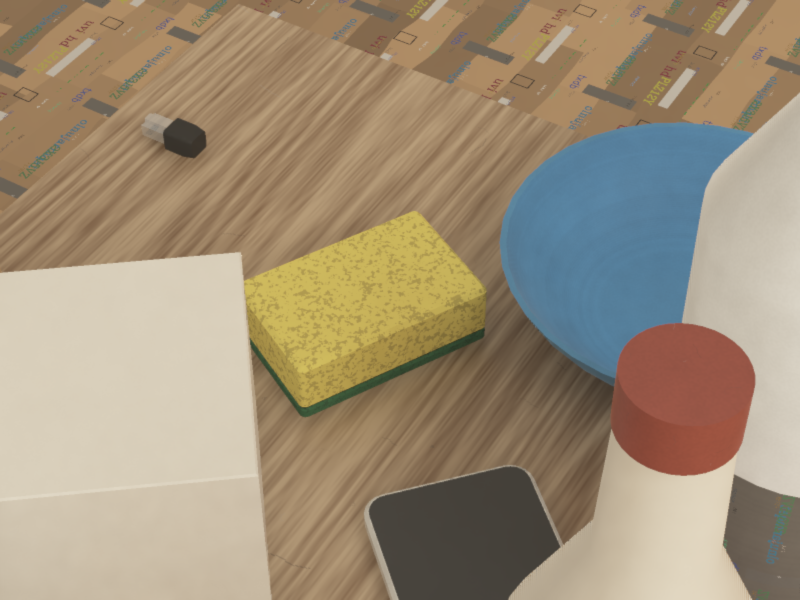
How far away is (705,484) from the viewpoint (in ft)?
1.22

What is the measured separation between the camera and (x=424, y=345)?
2.493ft

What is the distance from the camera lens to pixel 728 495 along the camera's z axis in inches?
15.18

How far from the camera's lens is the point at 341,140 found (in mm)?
880

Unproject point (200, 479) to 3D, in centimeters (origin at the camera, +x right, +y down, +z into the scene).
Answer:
(-7.2, 6.5, 60.5)

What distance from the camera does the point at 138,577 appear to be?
64.3 centimetres

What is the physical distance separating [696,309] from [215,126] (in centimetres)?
43.0

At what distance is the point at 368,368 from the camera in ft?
2.46

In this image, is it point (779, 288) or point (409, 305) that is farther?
point (409, 305)

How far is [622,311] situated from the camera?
2.586ft

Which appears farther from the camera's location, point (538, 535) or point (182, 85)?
point (182, 85)

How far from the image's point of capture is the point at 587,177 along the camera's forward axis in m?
0.81

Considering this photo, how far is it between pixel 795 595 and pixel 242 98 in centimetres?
45.6

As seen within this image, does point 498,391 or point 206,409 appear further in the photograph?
point 498,391

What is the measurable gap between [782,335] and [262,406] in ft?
1.07

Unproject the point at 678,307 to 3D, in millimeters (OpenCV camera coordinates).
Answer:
(131, 4, 790)

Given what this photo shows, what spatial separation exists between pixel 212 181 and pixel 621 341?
0.753 feet
